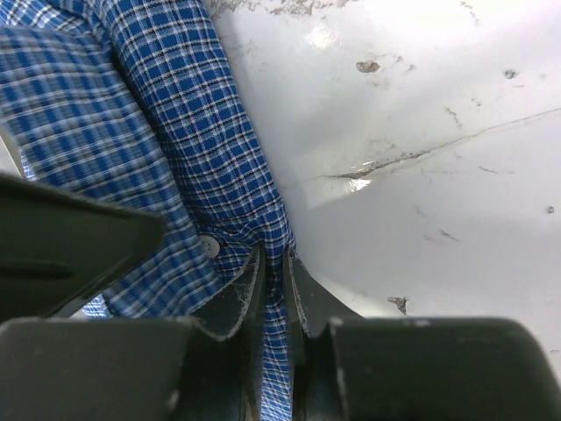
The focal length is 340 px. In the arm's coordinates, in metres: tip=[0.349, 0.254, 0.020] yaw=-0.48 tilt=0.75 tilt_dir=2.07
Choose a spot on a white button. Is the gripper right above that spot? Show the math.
White button: at (211, 246)
Spot straight below the gripper: (274, 259)
Offset right in the picture ≈ -0.026 m
Offset up in the picture ≈ 0.003 m
Picture right, in the arm's axes = (cos(yaw), sin(yaw)) = (cos(-0.48), sin(-0.48)) = (0.887, -0.462)
Picture up, in the arm's axes = (-sin(yaw), cos(yaw)) = (0.462, 0.887)
Move = offset right * picture right + offset up * picture up = -0.026 * (0.887, -0.462) + 0.003 * (0.462, 0.887) = (-0.022, 0.015) m
Goal = tip + move = (0.349, 0.254) + (-0.022, 0.015) = (0.327, 0.269) m
Distance to move = sqrt((-0.022)^2 + 0.015^2) = 0.027 m
Lined up (within 0.02 m)? 0.027 >= 0.02, so no
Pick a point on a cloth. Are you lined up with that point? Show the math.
Cloth: at (124, 113)
Spot straight below the gripper: (274, 259)
Offset right in the picture ≈ -0.050 m
Offset up in the picture ≈ 0.061 m
Picture right, in the arm's axes = (cos(yaw), sin(yaw)) = (cos(-0.48), sin(-0.48)) = (0.887, -0.462)
Picture up, in the arm's axes = (-sin(yaw), cos(yaw)) = (0.462, 0.887)
Move = offset right * picture right + offset up * picture up = -0.050 * (0.887, -0.462) + 0.061 * (0.462, 0.887) = (-0.016, 0.077) m
Goal = tip + move = (0.349, 0.254) + (-0.016, 0.077) = (0.333, 0.331) m
Distance to move = sqrt((-0.016)^2 + 0.077^2) = 0.079 m
Lined up (within 0.02 m)? 0.079 >= 0.02, so no
